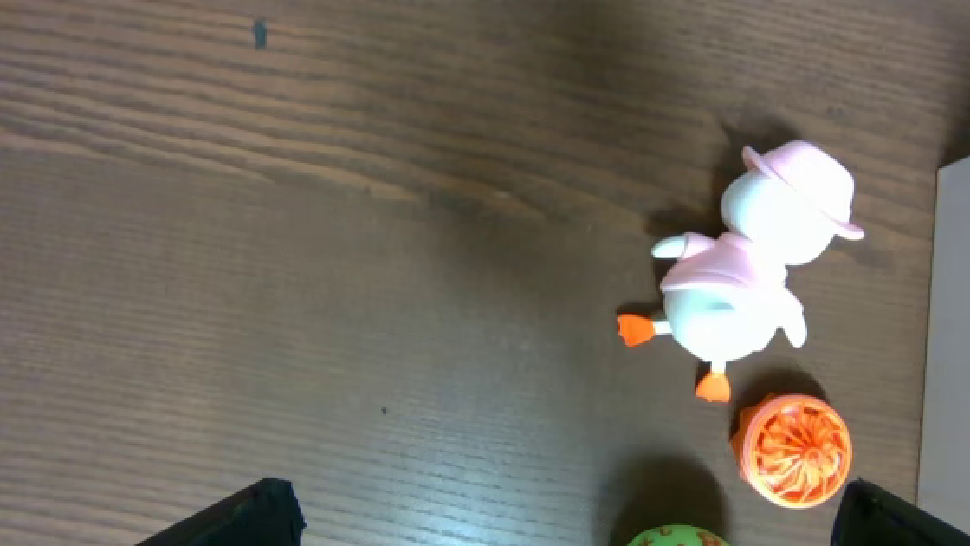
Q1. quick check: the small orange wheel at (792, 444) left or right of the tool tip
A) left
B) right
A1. B

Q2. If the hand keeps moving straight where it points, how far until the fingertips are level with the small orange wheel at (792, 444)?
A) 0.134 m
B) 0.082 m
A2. A

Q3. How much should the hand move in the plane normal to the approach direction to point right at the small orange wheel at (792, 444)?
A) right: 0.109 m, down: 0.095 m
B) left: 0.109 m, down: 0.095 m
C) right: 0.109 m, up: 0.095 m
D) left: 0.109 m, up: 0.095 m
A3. A

